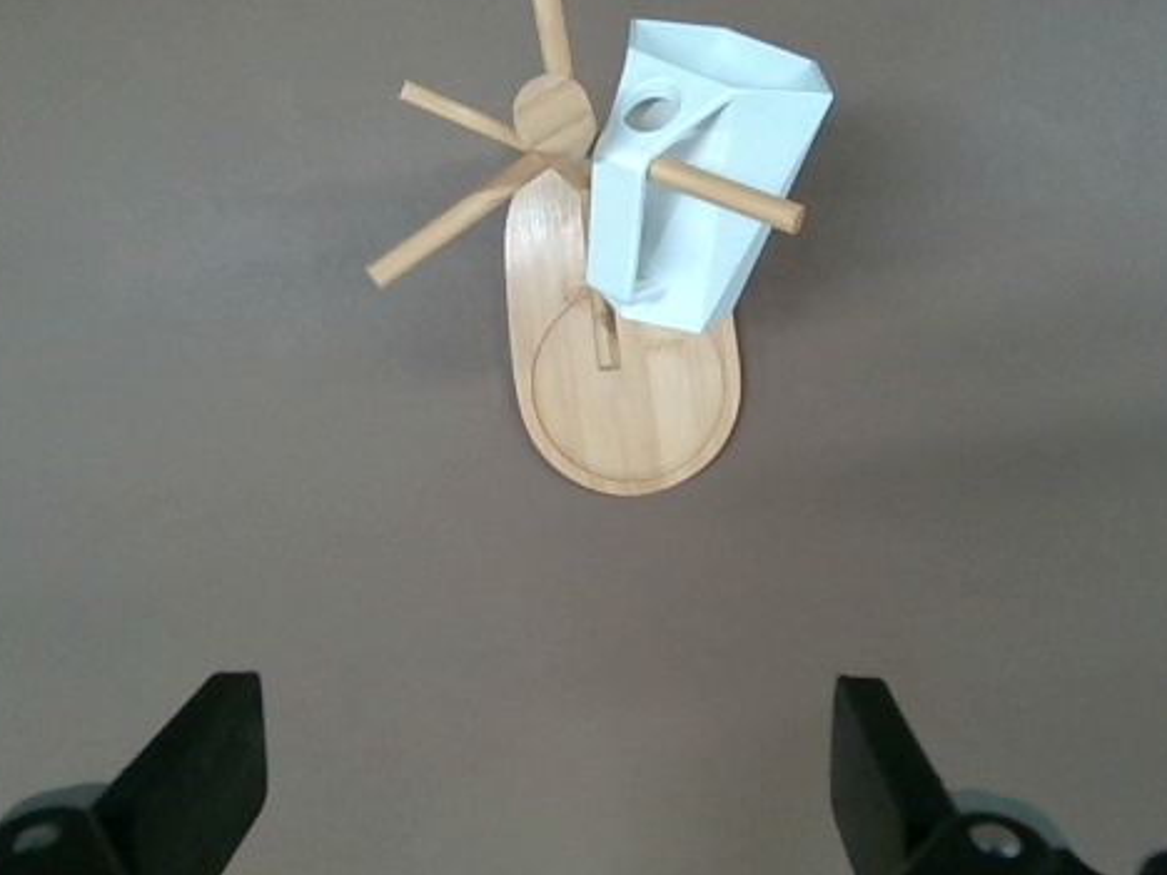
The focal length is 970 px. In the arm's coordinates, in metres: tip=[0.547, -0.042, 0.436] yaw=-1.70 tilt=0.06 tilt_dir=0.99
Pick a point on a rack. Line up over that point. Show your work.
Rack: at (627, 412)
Spot straight below the gripper: (634, 428)
Gap right in the picture: about -0.004 m
Gap up in the picture: about 0.010 m
Picture right, in the arm's axes = (cos(yaw), sin(yaw)) = (cos(-1.70), sin(-1.70)) = (-0.129, -0.992)
Picture up, in the arm's axes = (-sin(yaw), cos(yaw)) = (0.992, -0.129)
Move = gap right * picture right + gap up * picture up = -0.004 * (-0.129, -0.992) + 0.010 * (0.992, -0.129) = (0.010, 0.003) m
New position = tip + move = (0.547, -0.042) + (0.010, 0.003) = (0.557, -0.039) m
Length of the move = sqrt(0.010^2 + 0.003^2) = 0.010 m
Lined up already (within 0.02 m)? 0.010 < 0.02, so yes
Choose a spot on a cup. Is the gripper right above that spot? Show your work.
Cup: at (681, 265)
Spot straight below the gripper: (634, 428)
Gap right in the picture: about 0.027 m
Gap up in the picture: about 0.089 m
Picture right, in the arm's axes = (cos(yaw), sin(yaw)) = (cos(-1.70), sin(-1.70)) = (-0.129, -0.992)
Picture up, in the arm's axes = (-sin(yaw), cos(yaw)) = (0.992, -0.129)
Move = gap right * picture right + gap up * picture up = 0.027 * (-0.129, -0.992) + 0.089 * (0.992, -0.129) = (0.085, -0.038) m
New position = tip + move = (0.547, -0.042) + (0.085, -0.038) = (0.632, -0.080) m
Length of the move = sqrt(0.085^2 + (-0.038)^2) = 0.093 m
Lined up (within 0.02 m)? 0.093 >= 0.02, so no
